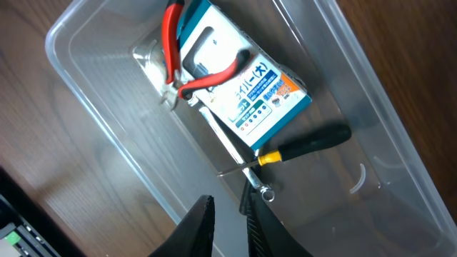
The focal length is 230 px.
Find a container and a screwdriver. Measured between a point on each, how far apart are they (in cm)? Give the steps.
Container: pixel (358, 205), depth: about 27.9 cm
Screwdriver: pixel (332, 135), depth: about 24.4 cm
Offset in the image plane: about 9.9 cm
Depth offset = 27.9 - 24.4 = 3.5 cm
Distance = sqrt(offset in the image plane^2 + depth offset^2) = sqrt(9.9^2 + 3.5^2) = 10.5 cm
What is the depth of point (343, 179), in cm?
27.2
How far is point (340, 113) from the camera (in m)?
0.25
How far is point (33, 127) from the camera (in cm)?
30.6
